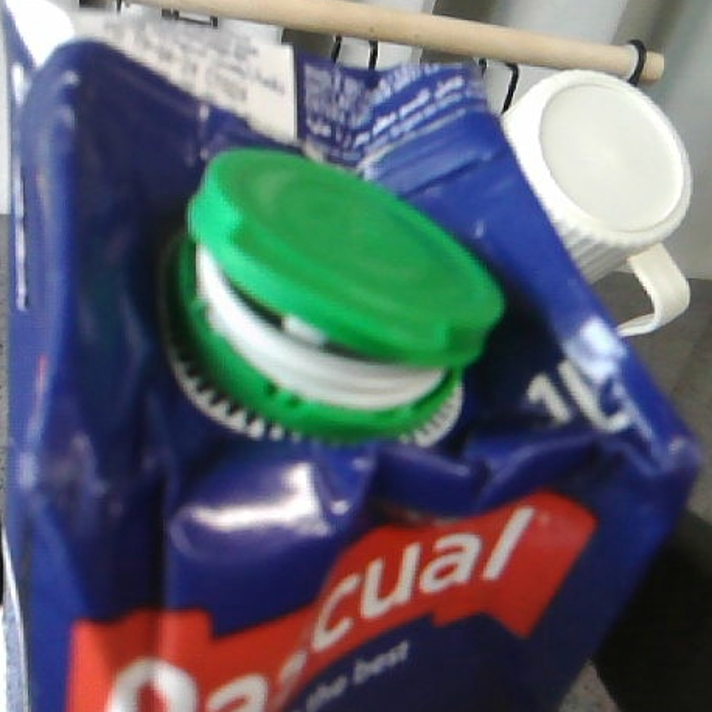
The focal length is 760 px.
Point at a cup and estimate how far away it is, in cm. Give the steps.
Position in the image: (602, 157)
Edges: (555, 76), (687, 303)
Size in pixels = sqrt((687 - 555)**2 + (303 - 76)**2) = 263 px
Physical size ~ 9.9 cm
Distance = focal length * physical size / size in pixels = 760 * 9.9 / 263 = 28.6 cm
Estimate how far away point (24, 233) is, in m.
0.073
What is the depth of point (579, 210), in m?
0.275
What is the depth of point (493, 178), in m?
0.086
